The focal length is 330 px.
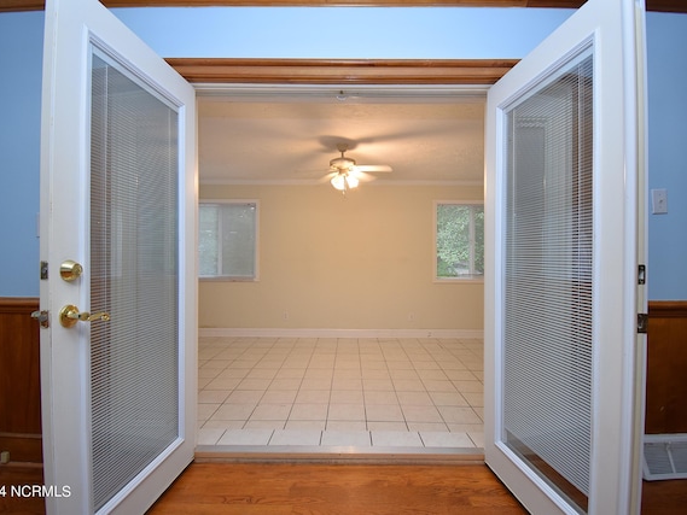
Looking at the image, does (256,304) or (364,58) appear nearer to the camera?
(364,58)

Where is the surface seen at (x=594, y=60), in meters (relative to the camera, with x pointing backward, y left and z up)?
(-1.03, -0.80, 0.62)

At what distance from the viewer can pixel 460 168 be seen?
409cm

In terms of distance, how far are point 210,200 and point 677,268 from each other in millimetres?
4928

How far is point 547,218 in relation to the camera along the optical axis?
1.31 m

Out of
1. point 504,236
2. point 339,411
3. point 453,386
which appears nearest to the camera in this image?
point 504,236

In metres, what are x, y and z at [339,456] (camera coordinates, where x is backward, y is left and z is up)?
(-1.71, 0.02, -1.03)

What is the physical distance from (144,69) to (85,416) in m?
1.26

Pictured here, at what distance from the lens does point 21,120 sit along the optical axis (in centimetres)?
170

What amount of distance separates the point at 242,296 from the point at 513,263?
4.09 meters

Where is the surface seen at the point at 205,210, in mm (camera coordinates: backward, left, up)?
(-4919, 2026, 693)

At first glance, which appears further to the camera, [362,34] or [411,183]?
[411,183]

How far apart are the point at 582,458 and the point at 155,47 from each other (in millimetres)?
2496

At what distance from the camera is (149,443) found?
1391mm

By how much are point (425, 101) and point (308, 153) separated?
2.04 m

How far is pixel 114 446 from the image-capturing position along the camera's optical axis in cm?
119

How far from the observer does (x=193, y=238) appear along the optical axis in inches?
64.7

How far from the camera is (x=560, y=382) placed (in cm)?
122

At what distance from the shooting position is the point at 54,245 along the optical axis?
3.21ft

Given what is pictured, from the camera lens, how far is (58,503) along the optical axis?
976 mm

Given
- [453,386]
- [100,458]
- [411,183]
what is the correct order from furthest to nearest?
[411,183] → [453,386] → [100,458]

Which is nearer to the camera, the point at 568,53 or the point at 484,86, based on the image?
the point at 568,53

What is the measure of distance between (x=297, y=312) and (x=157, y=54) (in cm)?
377
